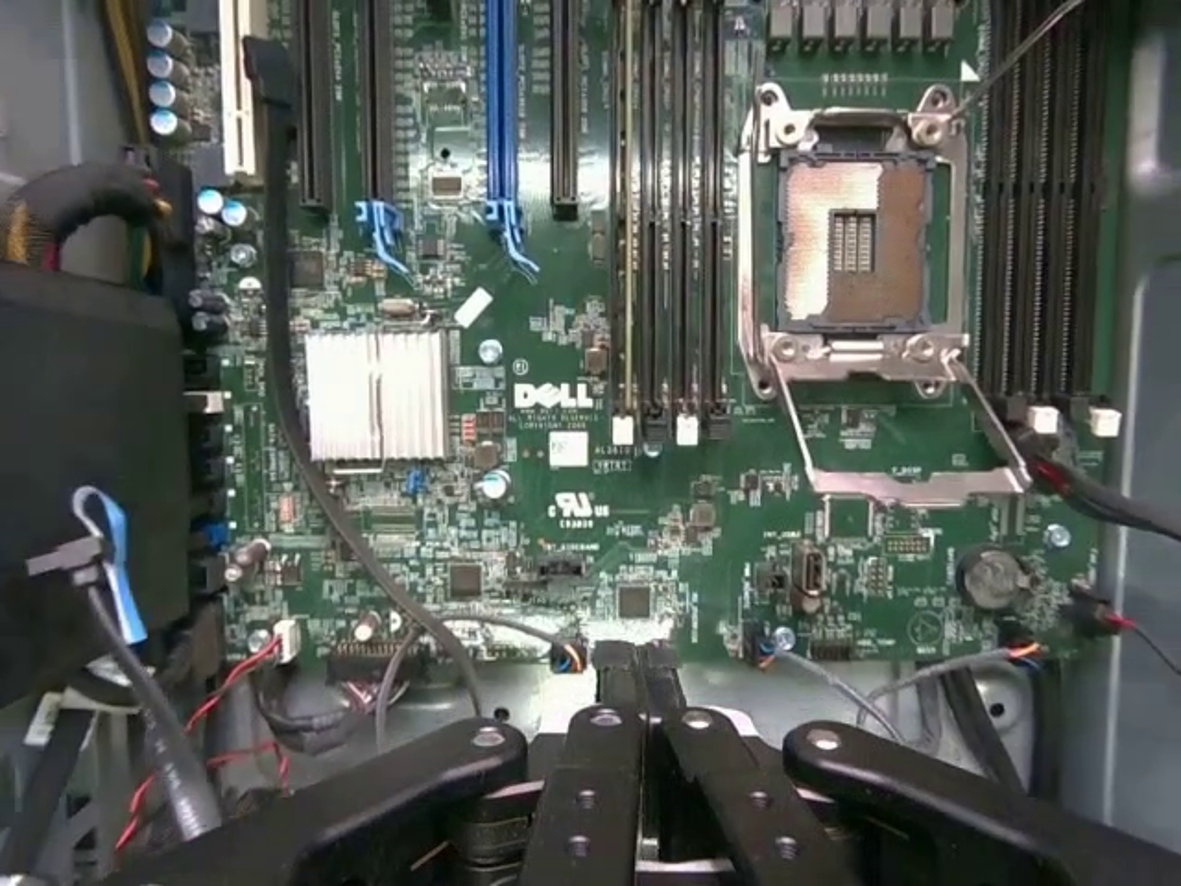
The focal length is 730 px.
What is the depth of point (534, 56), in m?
0.24
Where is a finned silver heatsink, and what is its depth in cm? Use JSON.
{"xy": [375, 383], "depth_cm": 23.9}
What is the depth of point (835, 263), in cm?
24.1
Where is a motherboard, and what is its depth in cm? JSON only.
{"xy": [691, 299], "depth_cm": 24.2}
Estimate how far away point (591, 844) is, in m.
0.08
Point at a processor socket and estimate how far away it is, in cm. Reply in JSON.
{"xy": [855, 216], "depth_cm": 24.0}
